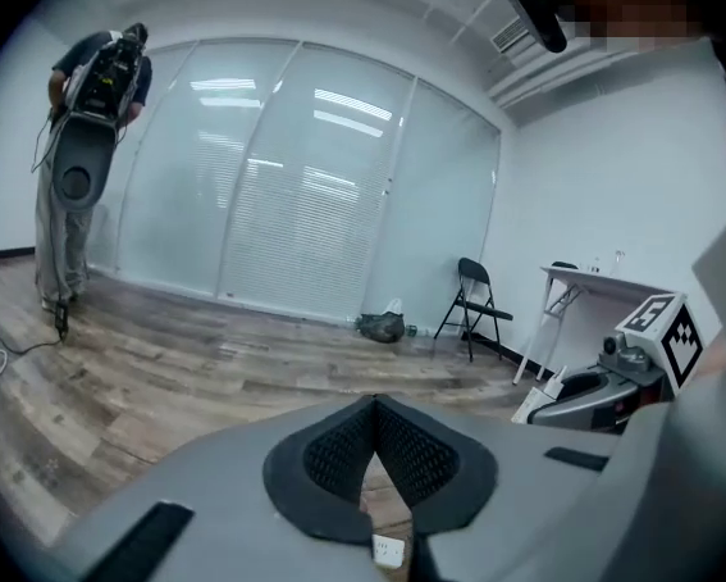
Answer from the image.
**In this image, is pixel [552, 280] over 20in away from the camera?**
yes

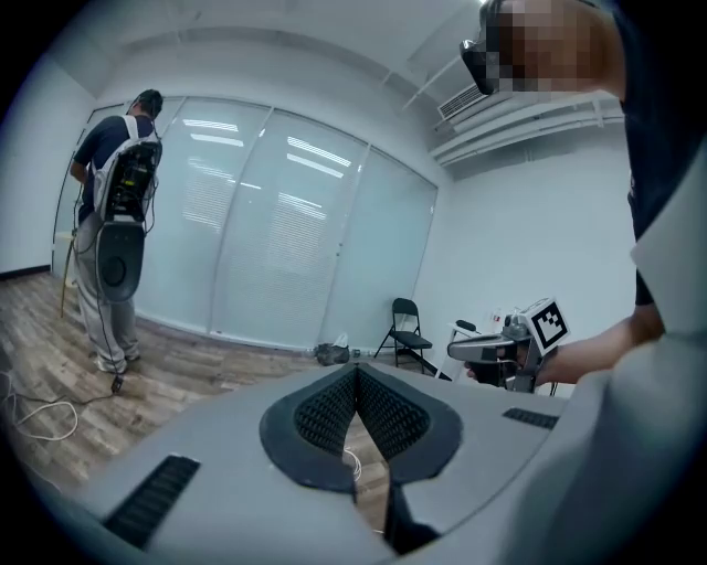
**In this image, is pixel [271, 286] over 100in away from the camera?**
no

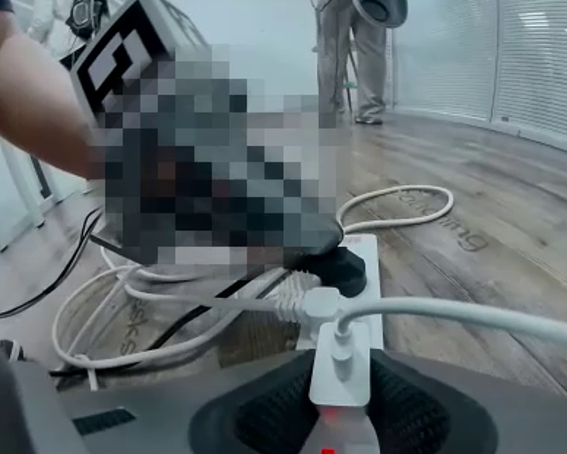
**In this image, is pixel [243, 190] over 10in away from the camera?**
no

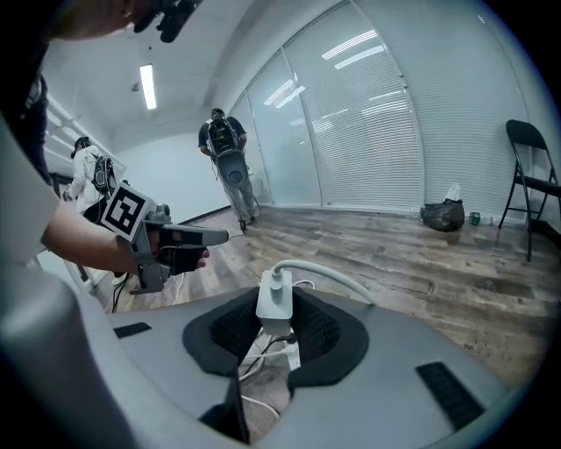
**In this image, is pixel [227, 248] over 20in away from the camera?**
yes

